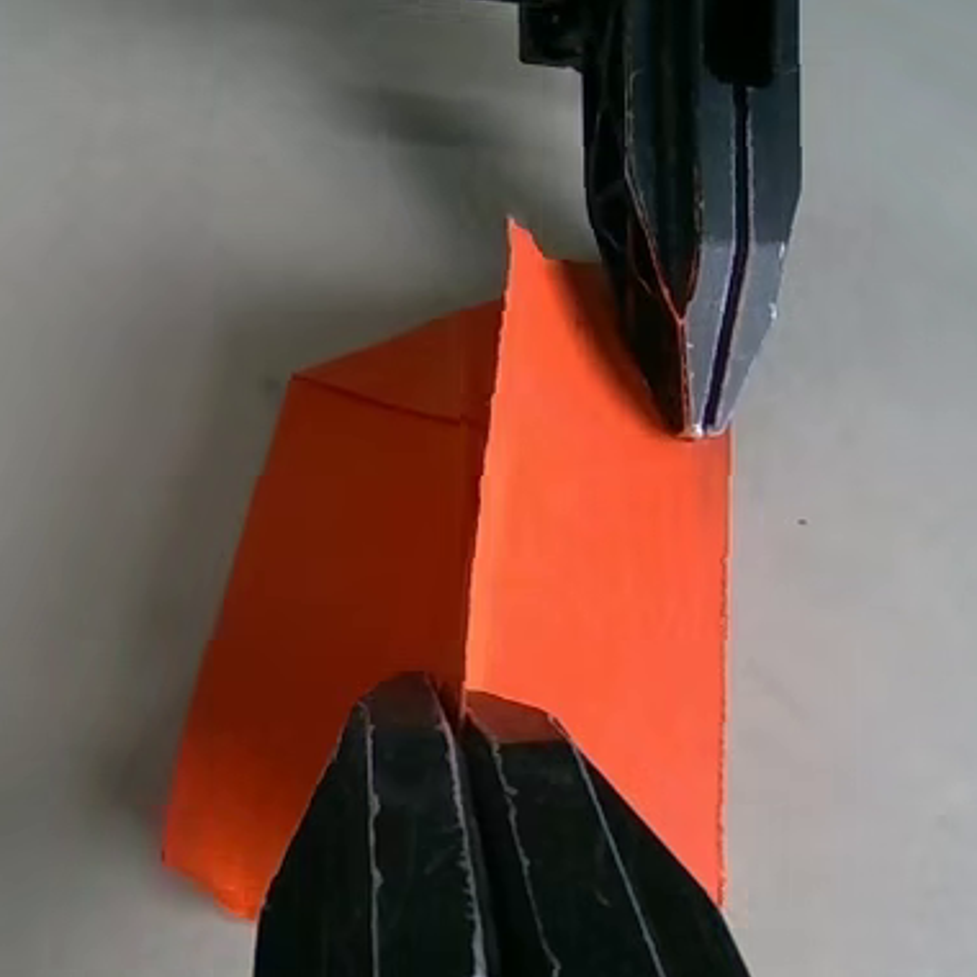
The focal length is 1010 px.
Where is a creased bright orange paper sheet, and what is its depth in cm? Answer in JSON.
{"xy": [569, 561], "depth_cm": 14.5}
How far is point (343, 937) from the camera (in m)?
0.062
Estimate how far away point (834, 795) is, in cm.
14.9
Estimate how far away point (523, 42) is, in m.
0.178
